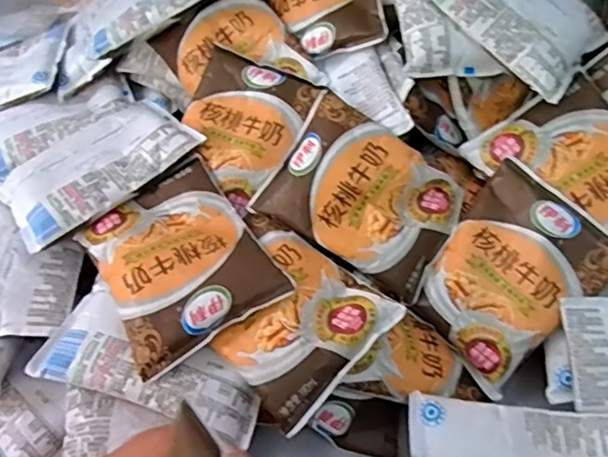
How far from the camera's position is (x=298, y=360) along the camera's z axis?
0.329 metres

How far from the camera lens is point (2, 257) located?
377 millimetres

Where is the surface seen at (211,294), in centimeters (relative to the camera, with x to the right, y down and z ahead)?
(-5.3, 3.8, 33.8)

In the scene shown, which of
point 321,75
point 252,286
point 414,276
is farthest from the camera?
point 321,75

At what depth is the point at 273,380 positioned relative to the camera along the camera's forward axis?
0.325 meters

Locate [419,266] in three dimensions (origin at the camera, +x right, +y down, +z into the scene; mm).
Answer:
(76, 25, 382)

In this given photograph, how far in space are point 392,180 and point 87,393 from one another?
0.225 metres

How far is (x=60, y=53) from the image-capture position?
505 millimetres

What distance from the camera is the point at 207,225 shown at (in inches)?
14.96

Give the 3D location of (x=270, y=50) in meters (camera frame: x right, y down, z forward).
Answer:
(-0.025, -0.134, 0.432)

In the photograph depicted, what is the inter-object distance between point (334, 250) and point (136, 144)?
158 millimetres

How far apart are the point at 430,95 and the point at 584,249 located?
14.9cm

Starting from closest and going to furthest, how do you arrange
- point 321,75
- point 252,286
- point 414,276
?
point 252,286 → point 414,276 → point 321,75

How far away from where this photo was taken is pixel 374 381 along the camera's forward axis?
348 mm

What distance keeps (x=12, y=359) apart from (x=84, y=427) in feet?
0.212

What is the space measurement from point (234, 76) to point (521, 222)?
223mm

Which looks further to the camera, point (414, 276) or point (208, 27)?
point (208, 27)

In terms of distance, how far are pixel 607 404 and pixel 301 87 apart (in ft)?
0.922

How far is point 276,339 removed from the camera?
33.4 centimetres

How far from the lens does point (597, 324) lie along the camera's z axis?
35.4 centimetres

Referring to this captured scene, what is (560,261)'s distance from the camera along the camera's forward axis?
1.196 feet

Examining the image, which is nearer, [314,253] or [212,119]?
[314,253]
